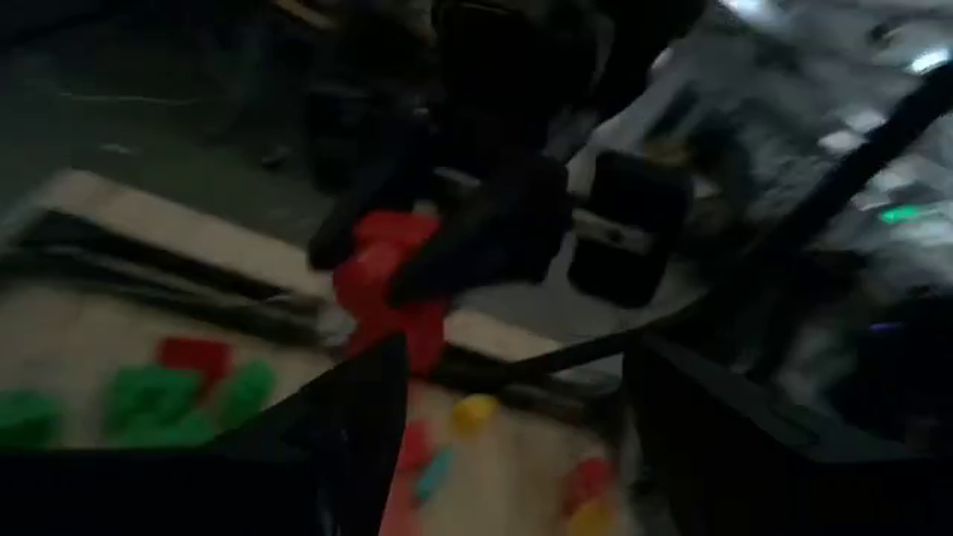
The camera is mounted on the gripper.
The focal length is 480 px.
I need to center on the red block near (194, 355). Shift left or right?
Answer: Left
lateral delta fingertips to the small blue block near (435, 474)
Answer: Left by 5.7cm
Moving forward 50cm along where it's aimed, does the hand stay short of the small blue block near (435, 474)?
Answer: No
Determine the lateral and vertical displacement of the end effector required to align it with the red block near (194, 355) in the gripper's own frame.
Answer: Left by 26.5cm, down by 15.9cm
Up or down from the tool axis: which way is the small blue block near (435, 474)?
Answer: Down
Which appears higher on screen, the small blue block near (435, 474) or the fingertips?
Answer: The fingertips
